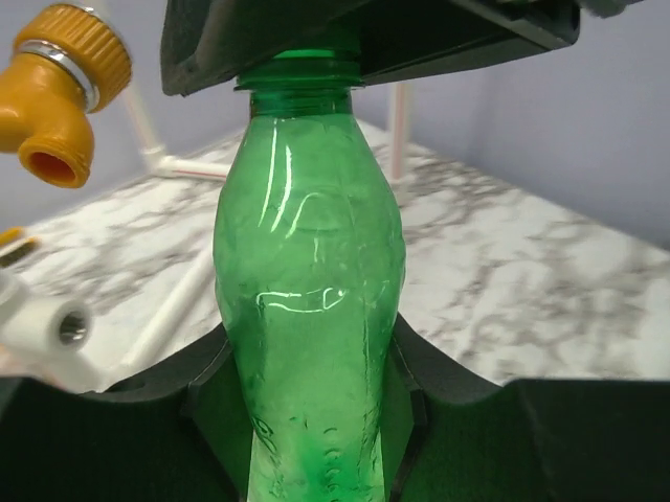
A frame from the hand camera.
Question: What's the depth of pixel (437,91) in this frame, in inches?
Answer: approximately 26 in

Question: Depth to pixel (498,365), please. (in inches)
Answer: approximately 16 in

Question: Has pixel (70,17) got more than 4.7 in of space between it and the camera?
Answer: yes

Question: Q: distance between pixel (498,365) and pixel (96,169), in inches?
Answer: approximately 24 in

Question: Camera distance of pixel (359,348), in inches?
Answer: approximately 4 in

